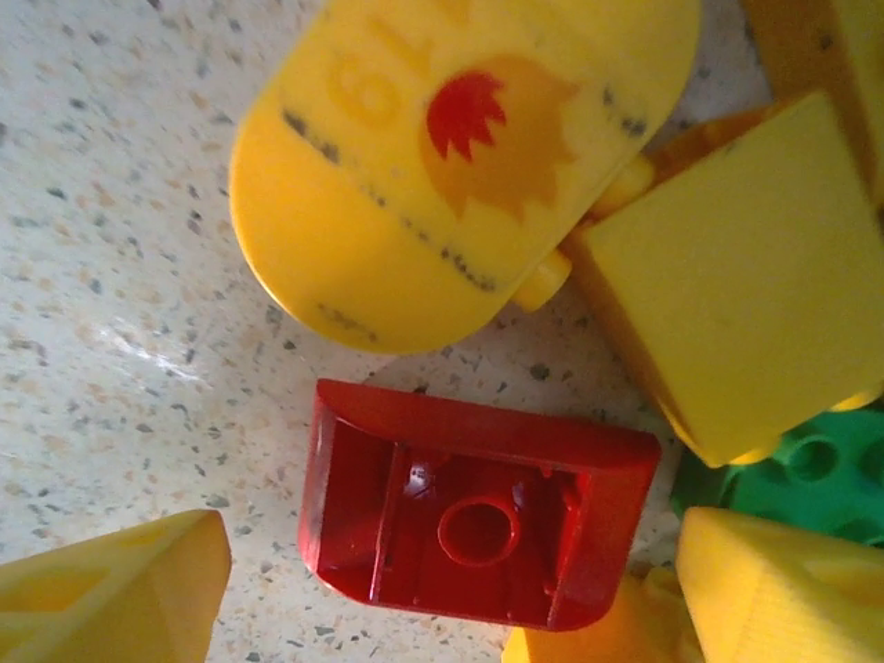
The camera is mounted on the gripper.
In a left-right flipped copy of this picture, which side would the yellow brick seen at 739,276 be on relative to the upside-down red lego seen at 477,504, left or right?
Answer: left
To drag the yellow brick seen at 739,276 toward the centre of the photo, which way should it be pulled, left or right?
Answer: left
